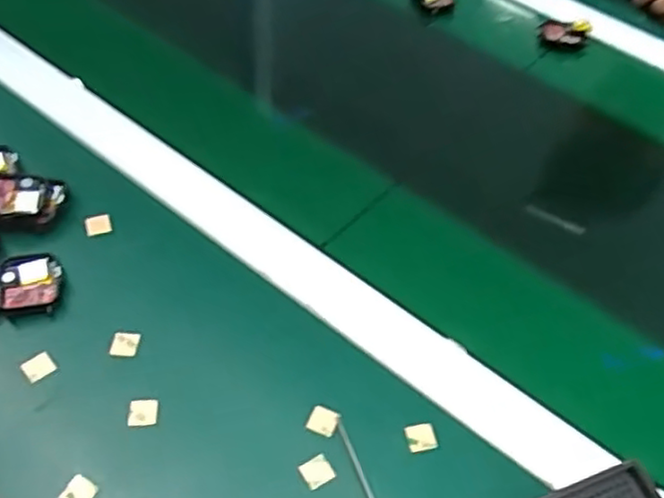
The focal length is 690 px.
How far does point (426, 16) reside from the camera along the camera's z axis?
711 millimetres

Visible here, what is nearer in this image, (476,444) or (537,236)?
(476,444)

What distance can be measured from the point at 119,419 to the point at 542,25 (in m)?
0.559

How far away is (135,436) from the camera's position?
400 mm

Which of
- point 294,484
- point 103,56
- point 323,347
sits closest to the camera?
point 294,484

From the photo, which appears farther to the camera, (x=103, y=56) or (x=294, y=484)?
(x=103, y=56)

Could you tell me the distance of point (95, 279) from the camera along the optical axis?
0.467 meters

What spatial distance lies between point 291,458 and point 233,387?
2.24 inches

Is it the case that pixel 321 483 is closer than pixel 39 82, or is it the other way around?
pixel 321 483

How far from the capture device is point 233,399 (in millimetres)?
413

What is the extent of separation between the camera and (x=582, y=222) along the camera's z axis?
103.7 centimetres

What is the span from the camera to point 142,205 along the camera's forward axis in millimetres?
509

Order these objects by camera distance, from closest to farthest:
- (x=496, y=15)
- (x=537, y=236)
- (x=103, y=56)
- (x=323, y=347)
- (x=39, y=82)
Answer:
(x=323, y=347)
(x=39, y=82)
(x=496, y=15)
(x=103, y=56)
(x=537, y=236)

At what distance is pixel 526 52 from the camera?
73.1 cm

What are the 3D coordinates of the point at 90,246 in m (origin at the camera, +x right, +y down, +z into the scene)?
(-0.169, -0.002, 0.484)

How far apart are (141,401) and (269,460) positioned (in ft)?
0.278

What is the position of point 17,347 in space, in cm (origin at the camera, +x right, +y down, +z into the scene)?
(-19.5, 6.1, 43.0)

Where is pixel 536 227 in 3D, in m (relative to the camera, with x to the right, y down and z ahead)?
(0.320, -0.034, 1.069)

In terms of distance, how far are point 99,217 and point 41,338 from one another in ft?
0.328

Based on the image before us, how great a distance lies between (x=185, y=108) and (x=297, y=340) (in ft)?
2.048

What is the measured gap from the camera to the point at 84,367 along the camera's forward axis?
425 millimetres

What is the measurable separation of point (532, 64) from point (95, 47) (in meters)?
0.566

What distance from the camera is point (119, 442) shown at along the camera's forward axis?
397 millimetres
